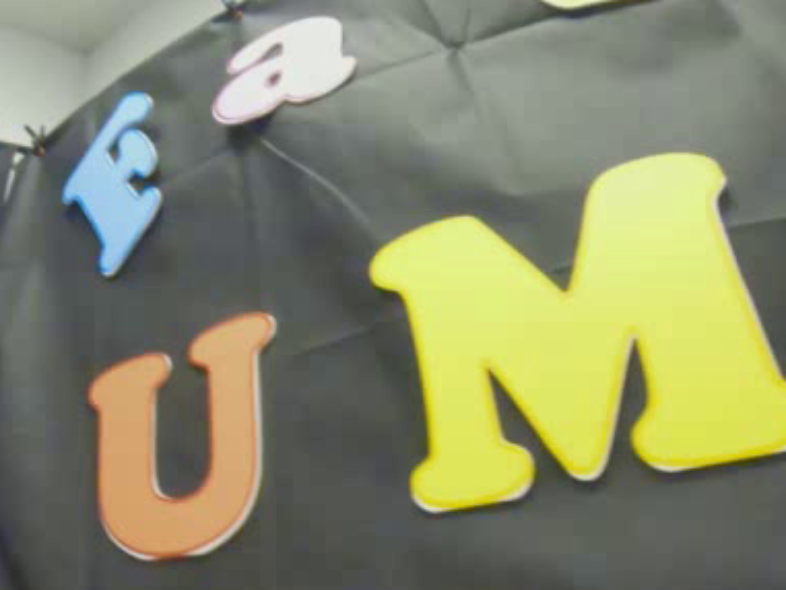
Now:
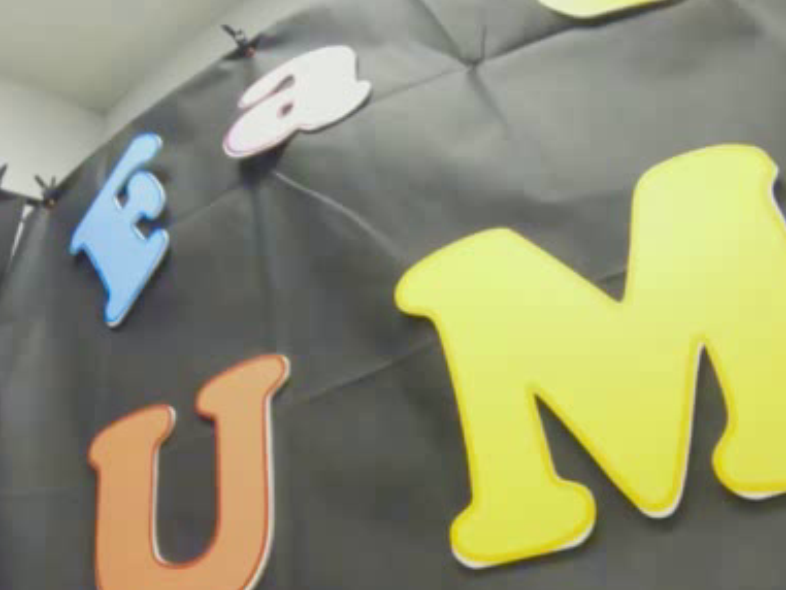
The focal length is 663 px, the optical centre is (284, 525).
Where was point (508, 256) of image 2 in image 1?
[471, 244]
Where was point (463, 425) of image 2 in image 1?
[424, 391]
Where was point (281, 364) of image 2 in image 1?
[267, 322]
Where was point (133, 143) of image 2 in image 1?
[122, 100]
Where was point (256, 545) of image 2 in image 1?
[246, 485]
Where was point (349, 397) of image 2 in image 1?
[329, 355]
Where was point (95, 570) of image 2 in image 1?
[99, 502]
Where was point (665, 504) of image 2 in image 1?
[591, 470]
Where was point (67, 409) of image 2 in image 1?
[66, 352]
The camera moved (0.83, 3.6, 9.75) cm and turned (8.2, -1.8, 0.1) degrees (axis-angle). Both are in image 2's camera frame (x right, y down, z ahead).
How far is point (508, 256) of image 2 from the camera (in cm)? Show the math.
Match in image 1: (471, 244)
Lens distortion: too large to triangulate
Estimated depth ≈ 51.0 cm
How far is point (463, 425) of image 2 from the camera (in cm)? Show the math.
Match in image 1: (424, 391)
Lens distortion: too large to triangulate
Estimated depth ≈ 52.0 cm
